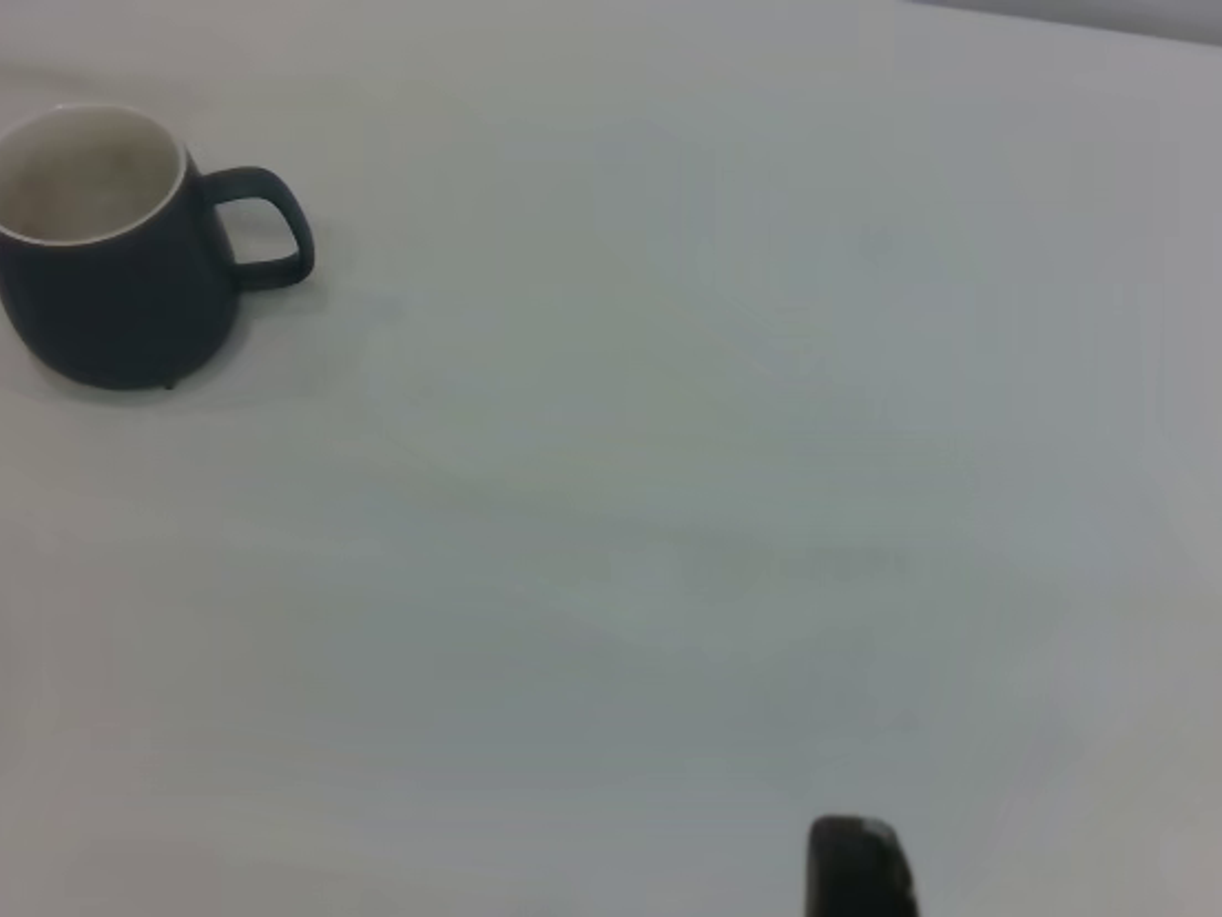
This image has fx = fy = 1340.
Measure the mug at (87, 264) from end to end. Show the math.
Physical size ~ 10.0 cm
Opposite edges: (14, 328), (198, 168)
Size in the image = sqrt((198 - 14)**2 + (328 - 168)**2) = 244 px
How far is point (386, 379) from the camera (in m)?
0.573
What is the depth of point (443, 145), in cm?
64.6
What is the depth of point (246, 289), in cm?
57.8
